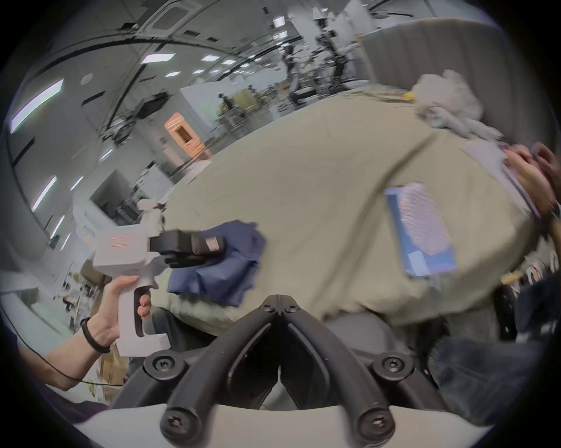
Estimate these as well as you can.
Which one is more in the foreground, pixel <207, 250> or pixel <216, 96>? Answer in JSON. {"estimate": "pixel <207, 250>"}
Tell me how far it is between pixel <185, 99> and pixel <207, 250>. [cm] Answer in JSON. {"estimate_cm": 785}
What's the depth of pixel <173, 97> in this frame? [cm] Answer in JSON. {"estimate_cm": 457}
